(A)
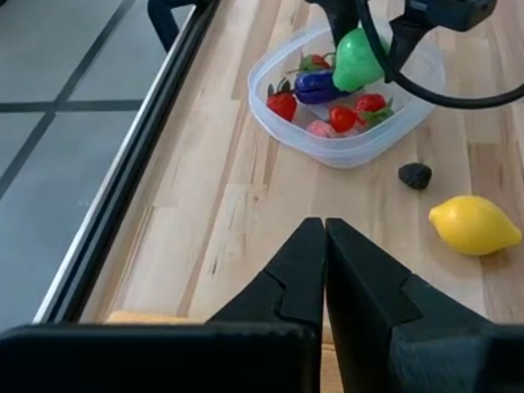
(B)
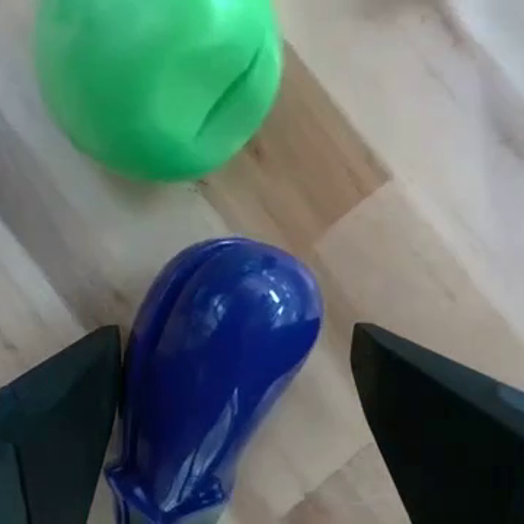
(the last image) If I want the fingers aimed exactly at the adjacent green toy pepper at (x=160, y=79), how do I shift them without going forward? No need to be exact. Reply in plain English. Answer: Jog 2cm to the left and 6cm up.
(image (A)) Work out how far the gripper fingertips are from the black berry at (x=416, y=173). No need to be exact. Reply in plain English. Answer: Distance is 28cm.
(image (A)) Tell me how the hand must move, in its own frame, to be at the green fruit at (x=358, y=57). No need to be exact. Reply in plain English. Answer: Move 5cm to the right, 2cm up and 30cm forward.
